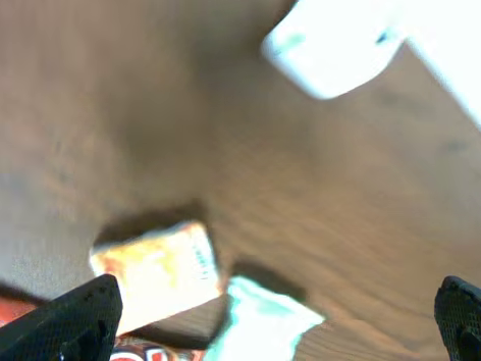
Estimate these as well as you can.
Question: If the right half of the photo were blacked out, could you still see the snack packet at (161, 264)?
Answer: yes

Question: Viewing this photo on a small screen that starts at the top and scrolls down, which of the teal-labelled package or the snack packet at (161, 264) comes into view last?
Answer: the teal-labelled package

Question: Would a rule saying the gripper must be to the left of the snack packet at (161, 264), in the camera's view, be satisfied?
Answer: no

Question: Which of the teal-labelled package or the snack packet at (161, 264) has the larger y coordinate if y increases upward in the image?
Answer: the snack packet

